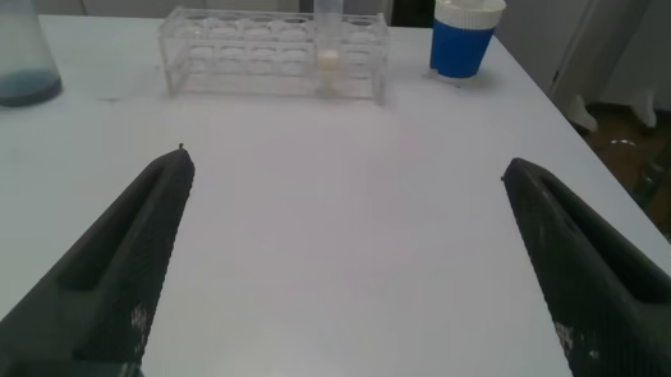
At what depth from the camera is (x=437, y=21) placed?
478 millimetres

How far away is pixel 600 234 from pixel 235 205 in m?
0.27

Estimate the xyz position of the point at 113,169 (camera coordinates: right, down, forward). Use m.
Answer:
(-0.193, -0.017, 0.349)

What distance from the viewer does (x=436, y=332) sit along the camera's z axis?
25.3 cm

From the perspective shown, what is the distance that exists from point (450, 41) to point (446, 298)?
0.32 metres

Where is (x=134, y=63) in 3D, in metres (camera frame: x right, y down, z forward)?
(-0.252, -0.157, 0.504)

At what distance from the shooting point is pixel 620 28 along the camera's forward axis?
1.60m

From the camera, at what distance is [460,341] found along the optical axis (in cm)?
25.0

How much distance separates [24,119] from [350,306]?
1.246 feet

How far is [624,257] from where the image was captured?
87mm

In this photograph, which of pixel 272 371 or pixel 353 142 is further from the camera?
pixel 353 142

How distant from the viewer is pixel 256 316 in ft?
0.83

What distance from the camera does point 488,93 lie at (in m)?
0.49

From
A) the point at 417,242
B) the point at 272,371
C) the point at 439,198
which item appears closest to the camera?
the point at 272,371

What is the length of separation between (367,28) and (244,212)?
26.3 centimetres

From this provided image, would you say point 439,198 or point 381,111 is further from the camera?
point 381,111

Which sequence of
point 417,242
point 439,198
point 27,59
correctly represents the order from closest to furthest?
point 417,242
point 439,198
point 27,59

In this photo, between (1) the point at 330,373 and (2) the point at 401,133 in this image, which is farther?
(2) the point at 401,133

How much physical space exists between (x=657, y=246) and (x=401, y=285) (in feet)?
0.68

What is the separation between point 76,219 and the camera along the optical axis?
0.30 meters

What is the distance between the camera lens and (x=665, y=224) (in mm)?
1327

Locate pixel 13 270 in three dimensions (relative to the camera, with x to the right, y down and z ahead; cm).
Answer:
(-21.6, 5.5, 26.4)

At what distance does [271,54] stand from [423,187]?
0.718 ft
